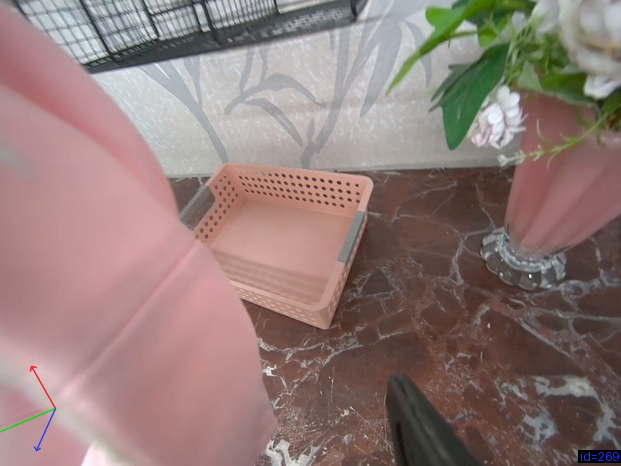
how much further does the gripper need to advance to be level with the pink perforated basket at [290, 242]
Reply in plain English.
About 33.9 cm along the axis.
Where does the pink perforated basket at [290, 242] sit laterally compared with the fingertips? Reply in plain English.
4.0 cm to the left, more or less.
